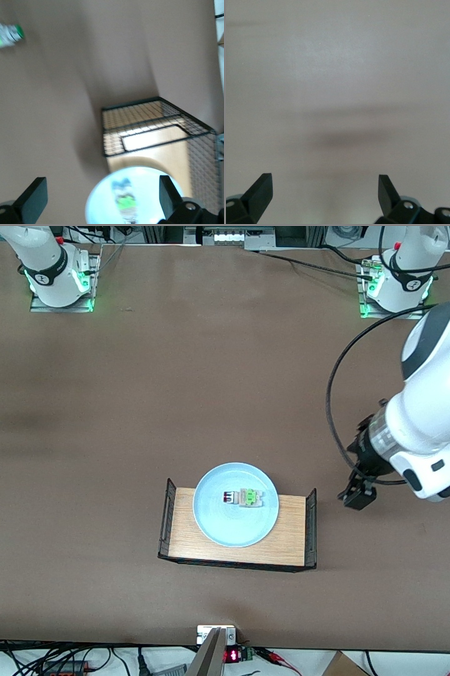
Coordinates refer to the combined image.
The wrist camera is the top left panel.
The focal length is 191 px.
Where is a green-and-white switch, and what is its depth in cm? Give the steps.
Pixel: (5, 35)
Edges: (2, 23), (8, 46)
Span in pixels = √((8 - 2)² + (46 - 23)²) = 24 px
Actual span ≈ 5.0 cm
Distance from the camera = focal length · actual span / span in pixels = 191 · 5.0 / 24 = 39.8 cm
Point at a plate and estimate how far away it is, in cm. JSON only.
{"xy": [105, 202], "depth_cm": 34.7}
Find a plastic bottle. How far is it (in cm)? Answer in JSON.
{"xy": [124, 201], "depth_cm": 34.8}
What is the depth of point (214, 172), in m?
0.305
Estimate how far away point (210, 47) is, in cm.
47.2
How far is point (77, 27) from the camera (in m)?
0.436
